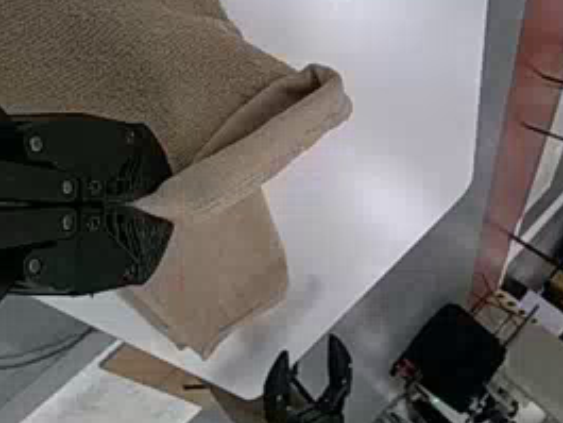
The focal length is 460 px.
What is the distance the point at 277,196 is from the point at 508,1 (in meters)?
2.36

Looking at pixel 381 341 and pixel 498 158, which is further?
pixel 381 341

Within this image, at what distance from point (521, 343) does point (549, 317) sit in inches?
54.25

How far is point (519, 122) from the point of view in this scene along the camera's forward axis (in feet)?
10.53

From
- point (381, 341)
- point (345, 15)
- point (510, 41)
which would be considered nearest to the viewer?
point (345, 15)

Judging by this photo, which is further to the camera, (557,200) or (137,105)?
(557,200)

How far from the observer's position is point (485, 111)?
279.5 centimetres

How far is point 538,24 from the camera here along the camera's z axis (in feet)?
8.42

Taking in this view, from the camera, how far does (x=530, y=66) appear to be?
2809mm

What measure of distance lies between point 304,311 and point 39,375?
4.475 ft

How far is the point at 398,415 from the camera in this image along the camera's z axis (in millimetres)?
4899

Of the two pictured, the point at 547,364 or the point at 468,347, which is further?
the point at 547,364

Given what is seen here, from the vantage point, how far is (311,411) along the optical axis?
2.087 ft

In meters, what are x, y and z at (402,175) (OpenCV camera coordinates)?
(0.186, -0.055, 0.687)

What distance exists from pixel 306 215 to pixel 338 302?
0.28 metres

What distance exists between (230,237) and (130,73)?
229mm

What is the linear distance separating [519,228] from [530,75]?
254.4 cm

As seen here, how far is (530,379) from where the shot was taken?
15.891 ft

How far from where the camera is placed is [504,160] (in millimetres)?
3447

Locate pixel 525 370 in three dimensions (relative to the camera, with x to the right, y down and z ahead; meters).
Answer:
(2.735, 1.789, 4.888)

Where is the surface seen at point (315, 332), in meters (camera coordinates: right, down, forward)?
(0.063, 0.215, 0.820)

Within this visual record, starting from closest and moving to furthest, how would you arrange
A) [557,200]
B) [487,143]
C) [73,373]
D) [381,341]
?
[73,373] → [487,143] → [381,341] → [557,200]

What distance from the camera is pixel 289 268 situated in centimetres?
63.3
